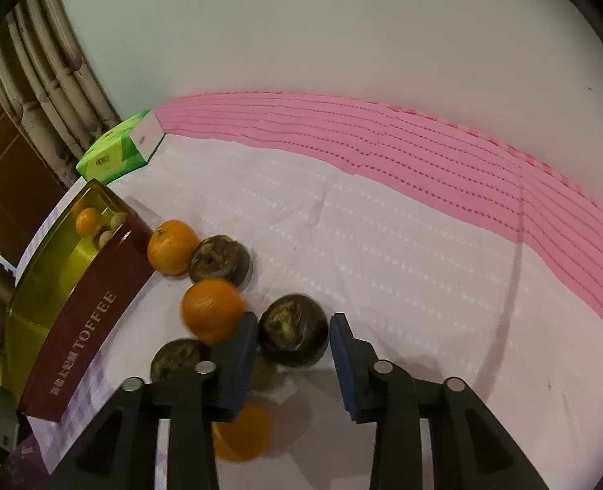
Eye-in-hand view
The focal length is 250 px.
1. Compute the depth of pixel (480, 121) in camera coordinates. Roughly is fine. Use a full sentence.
Along the camera's viewing axis, pixel (480, 121) is 203 millimeters out.
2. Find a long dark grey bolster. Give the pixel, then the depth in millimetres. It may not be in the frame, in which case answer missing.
missing
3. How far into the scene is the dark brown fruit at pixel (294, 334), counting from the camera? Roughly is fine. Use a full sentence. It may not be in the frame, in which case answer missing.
In camera coordinates, the dark brown fruit at pixel (294, 334) has a depth of 110 millimeters.
